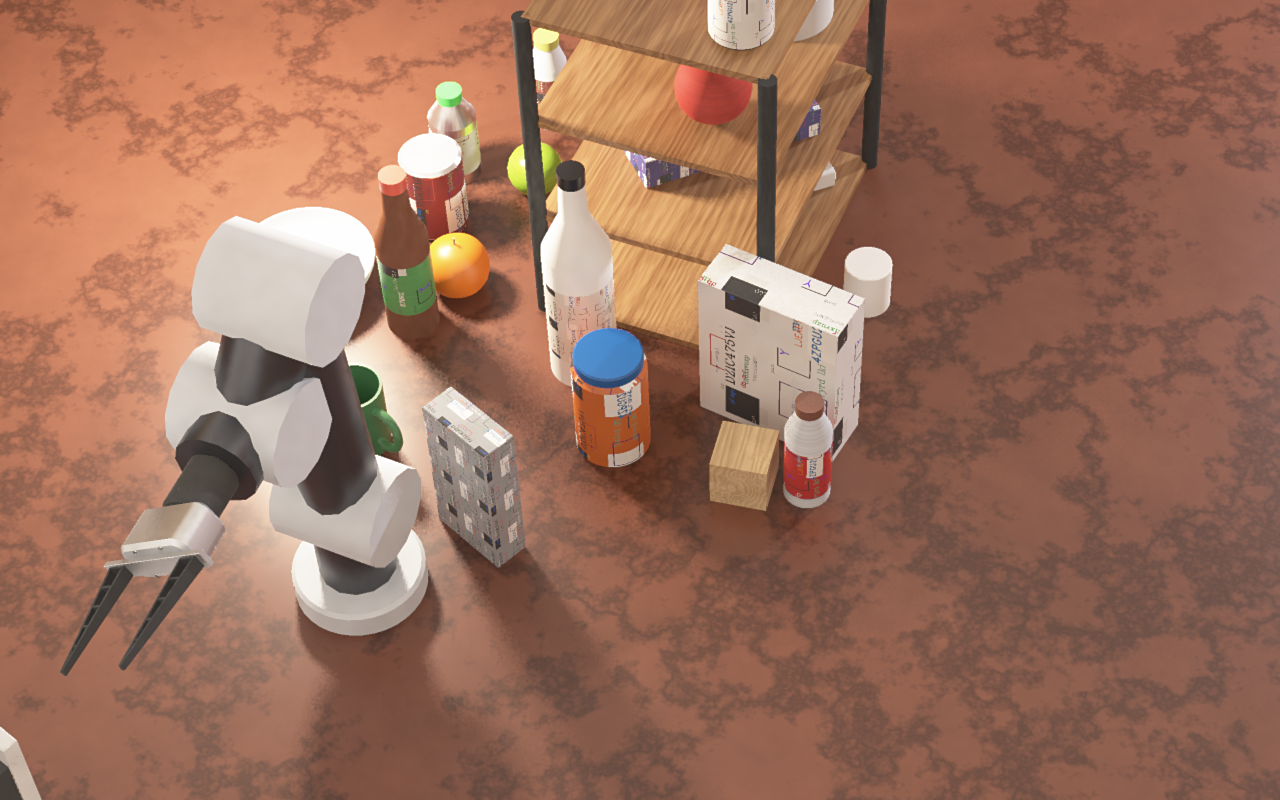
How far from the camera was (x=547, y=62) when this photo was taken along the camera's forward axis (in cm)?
291.3

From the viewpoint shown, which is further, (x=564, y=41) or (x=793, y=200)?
(x=564, y=41)

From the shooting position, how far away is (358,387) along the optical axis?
2660 millimetres

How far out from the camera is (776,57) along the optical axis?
7.939ft

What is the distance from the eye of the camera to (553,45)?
9.515 ft

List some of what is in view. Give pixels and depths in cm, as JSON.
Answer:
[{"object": "jar", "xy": [610, 397], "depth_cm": 254.6}]

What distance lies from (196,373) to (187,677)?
1.368 feet

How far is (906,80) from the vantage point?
3029mm

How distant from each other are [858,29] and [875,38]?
12.89 inches

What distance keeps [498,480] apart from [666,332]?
376 millimetres

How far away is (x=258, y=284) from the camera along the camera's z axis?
211.3 cm

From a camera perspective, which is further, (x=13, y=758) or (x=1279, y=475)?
(x=1279, y=475)

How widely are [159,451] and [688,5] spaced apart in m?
0.764

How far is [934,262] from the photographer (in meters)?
2.825

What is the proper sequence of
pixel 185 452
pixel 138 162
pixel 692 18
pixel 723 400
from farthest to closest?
pixel 138 162 → pixel 723 400 → pixel 692 18 → pixel 185 452

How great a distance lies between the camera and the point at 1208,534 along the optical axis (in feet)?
8.391

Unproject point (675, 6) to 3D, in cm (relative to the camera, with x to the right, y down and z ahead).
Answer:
(3.6, -40.0, 247.5)

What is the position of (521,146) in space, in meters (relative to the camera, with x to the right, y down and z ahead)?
(-0.141, -0.301, 2.894)
